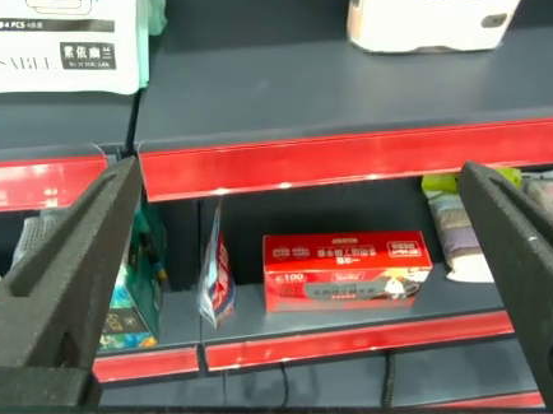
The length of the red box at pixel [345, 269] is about 23.6 cm.
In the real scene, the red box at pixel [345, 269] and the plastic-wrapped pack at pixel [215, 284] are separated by 18.3 cm, point to point.
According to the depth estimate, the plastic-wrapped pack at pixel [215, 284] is 56.7 cm from the camera.
